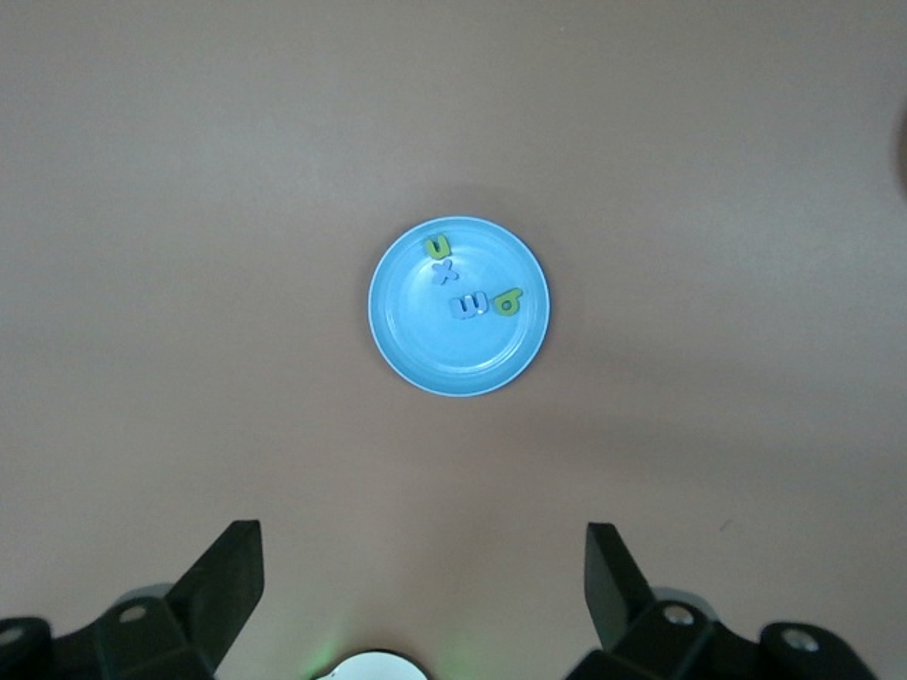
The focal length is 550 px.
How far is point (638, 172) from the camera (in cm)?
59.8
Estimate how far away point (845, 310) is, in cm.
61.6
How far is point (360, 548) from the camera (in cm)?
69.0
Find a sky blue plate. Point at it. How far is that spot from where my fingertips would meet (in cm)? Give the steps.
Where the fingertips would meet: pixel (423, 553), depth ≈ 16.4 cm
Sky blue plate: pixel (418, 340), depth ≈ 63.3 cm
Ahead = object depth - fingertip depth = 63.3 - 16.4 = 46.9 cm
Right of the fingertips ≈ -3.5 cm
Down from the fingertips ≈ -6.8 cm
Total distance = √(ahead² + right² + down²) = √(46.9² + (-3.5)² + (-6.8)²) = 47.5 cm
